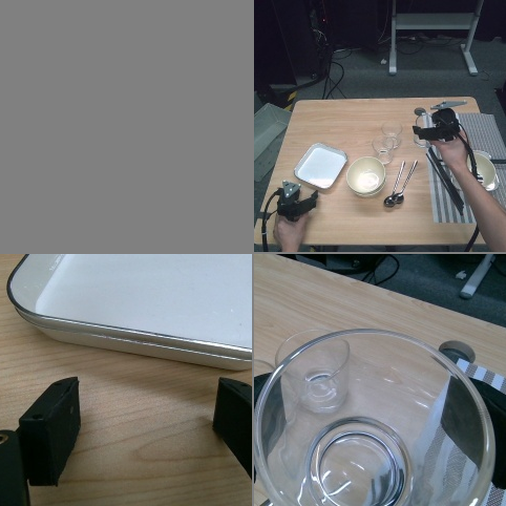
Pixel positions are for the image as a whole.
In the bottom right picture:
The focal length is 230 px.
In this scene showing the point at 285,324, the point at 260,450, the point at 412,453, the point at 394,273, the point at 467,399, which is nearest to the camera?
the point at 260,450

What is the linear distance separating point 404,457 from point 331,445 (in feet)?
0.144

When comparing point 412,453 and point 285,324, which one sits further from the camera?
point 285,324

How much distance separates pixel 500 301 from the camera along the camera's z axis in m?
1.416

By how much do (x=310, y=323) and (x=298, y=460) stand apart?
0.291 meters

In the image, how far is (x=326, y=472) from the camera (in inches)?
5.00

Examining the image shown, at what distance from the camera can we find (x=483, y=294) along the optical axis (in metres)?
1.447

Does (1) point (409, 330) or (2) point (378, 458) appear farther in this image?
(1) point (409, 330)

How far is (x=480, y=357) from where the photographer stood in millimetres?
342

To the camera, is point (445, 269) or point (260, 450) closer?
point (260, 450)

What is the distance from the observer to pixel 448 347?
35.0cm

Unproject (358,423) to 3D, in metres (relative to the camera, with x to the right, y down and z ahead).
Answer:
(-0.014, 0.027, 0.142)

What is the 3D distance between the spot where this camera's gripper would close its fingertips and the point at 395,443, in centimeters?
4.4

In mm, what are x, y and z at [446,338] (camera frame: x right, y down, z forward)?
(97, -62, 359)

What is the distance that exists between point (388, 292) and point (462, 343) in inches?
6.22

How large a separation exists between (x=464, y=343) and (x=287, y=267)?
0.373 m

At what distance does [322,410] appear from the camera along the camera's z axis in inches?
5.17

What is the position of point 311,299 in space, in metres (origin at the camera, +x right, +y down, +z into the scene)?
(-0.123, -0.144, 0.395)

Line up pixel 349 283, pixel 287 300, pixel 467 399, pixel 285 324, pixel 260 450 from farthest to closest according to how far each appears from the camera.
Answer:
pixel 349 283 > pixel 287 300 > pixel 285 324 > pixel 467 399 > pixel 260 450

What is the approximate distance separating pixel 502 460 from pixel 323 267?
1538mm

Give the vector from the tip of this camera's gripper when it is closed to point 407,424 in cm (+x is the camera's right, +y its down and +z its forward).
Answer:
(2.4, 1.8, 1.7)

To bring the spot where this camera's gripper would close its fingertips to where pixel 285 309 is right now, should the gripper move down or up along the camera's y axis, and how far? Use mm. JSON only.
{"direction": "up", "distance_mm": 131}

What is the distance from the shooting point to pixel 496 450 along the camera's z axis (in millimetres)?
79

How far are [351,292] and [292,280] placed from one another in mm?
124

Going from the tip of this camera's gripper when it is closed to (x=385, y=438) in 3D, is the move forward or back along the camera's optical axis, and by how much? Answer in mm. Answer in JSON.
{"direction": "forward", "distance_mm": 29}

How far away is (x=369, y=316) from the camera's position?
1.238 feet

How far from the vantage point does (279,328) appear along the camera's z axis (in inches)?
13.91
